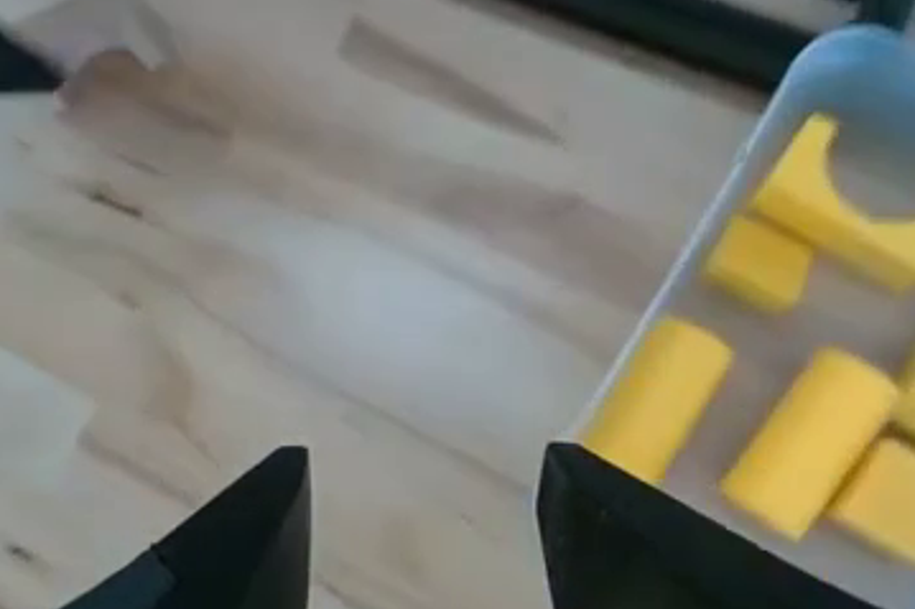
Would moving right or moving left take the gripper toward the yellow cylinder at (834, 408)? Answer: right
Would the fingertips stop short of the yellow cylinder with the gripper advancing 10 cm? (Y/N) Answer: Y
